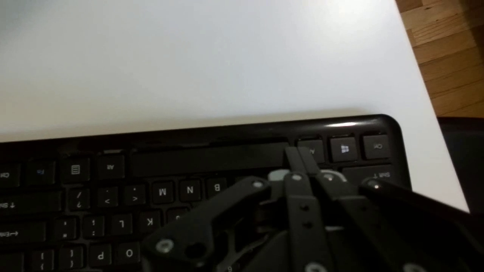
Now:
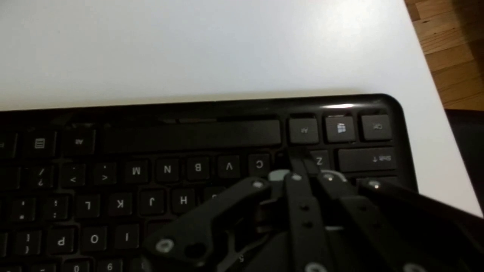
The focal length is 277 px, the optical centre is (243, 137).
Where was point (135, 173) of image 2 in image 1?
[162, 194]
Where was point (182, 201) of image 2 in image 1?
hidden
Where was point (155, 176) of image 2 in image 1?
[179, 196]
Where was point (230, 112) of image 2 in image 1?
[244, 135]
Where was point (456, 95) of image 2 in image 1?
[457, 82]
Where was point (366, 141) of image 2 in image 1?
[367, 160]
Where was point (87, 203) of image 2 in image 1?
[121, 222]
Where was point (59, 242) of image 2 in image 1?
[99, 256]
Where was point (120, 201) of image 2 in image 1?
[150, 220]
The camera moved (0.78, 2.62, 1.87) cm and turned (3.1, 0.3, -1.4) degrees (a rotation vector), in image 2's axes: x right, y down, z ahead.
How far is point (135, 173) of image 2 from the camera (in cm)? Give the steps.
Match in image 1: (162, 194)
Lens distortion: small
Without the rotation = (162, 194) rotated by (-3.1, -0.3, 1.4) degrees = (158, 208)
Shift in y = 208 - 173 = 35 px
Pixels from centre = 208 - 137 = 71 px
Depth = (focal length * move down - pixels from centre * move ahead) / shift = (277 * 2.62 - 71 * 1.87) / 35 = (725.74 - 132.77) / 35 = 592.97 / 35 = 16.9 cm
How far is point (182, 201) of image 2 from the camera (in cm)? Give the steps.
Match in image 1: hidden, so can't triangulate
Estimated depth ~ 16.8 cm
